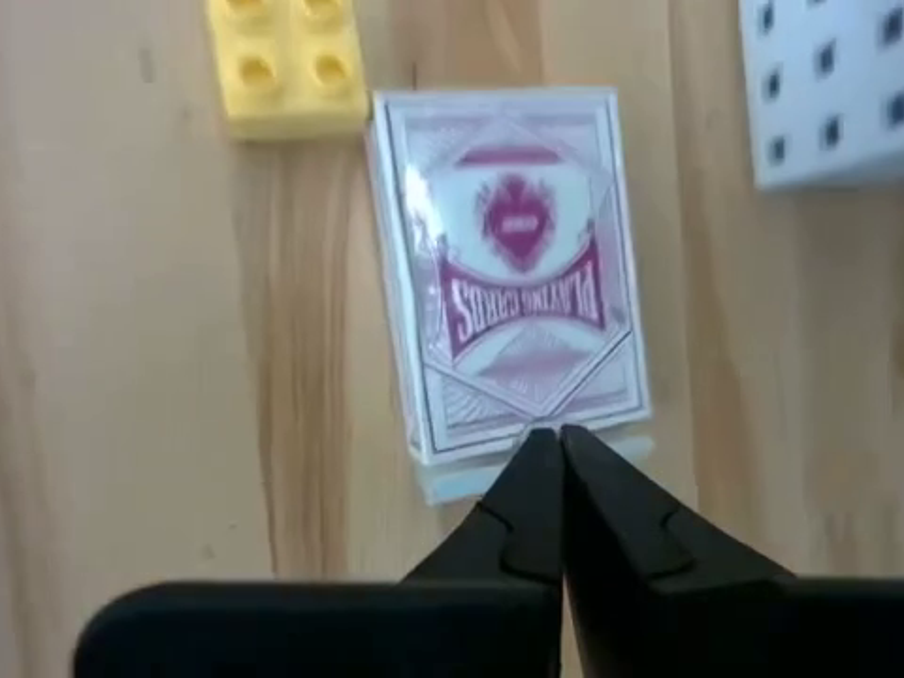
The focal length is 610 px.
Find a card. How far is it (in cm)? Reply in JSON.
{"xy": [494, 161], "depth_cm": 15.1}
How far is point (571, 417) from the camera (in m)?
0.161
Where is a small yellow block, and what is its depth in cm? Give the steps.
Position in the image: (285, 40)
Endpoints: (217, 69), (362, 69)
Apparent size = 362 - 217 = 145 px
True size: about 3.1 cm
Depth = focal length * true size / apparent size = 610 * 3.1 / 145 = 13.0 cm
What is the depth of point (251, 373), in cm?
15.3
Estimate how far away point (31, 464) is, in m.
0.139
